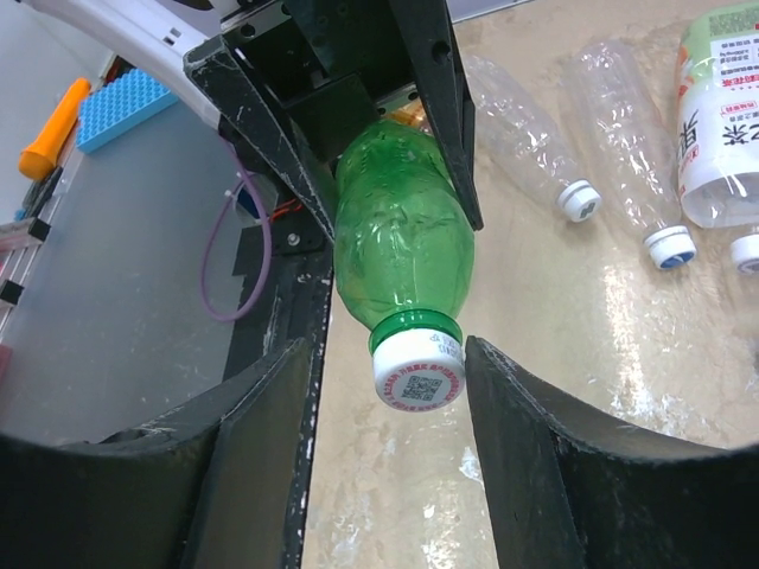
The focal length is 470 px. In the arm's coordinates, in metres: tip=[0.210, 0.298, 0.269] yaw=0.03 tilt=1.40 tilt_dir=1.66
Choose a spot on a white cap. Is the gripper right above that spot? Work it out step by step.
White cap: pixel (420, 360)
Spot straight below the gripper: (384, 347)
Gap right in the picture: about 0.013 m
Gap up in the picture: about -0.007 m
Picture right, in the arm's axes = (cos(yaw), sin(yaw)) = (cos(0.03), sin(0.03)) = (1.000, 0.030)
Picture up, in the arm's axes = (-sin(yaw), cos(yaw)) = (-0.030, 1.000)
Move = gap right * picture right + gap up * picture up = 0.013 * (1.000, 0.030) + (-0.007) * (-0.030, 1.000) = (0.013, -0.007) m
Target = tip + move = (0.210, 0.298) + (0.013, -0.007) = (0.223, 0.291) m
Distance to move = sqrt(0.013^2 + (-0.007)^2) = 0.015 m
Lined up (within 0.02 m)? 0.015 < 0.02, so yes
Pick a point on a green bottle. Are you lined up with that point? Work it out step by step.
Green bottle: pixel (404, 237)
Spot straight below the gripper: (384, 347)
Gap right in the picture: about 0.007 m
Gap up in the picture: about 0.043 m
Picture right, in the arm's axes = (cos(yaw), sin(yaw)) = (cos(0.03), sin(0.03)) = (1.000, 0.030)
Picture up, in the arm's axes = (-sin(yaw), cos(yaw)) = (-0.030, 1.000)
Move = gap right * picture right + gap up * picture up = 0.007 * (1.000, 0.030) + 0.043 * (-0.030, 1.000) = (0.006, 0.043) m
Target = tip + move = (0.210, 0.298) + (0.006, 0.043) = (0.216, 0.341) m
Distance to move = sqrt(0.006^2 + 0.043^2) = 0.043 m
Lined up (within 0.02 m)? 0.043 >= 0.02, so no
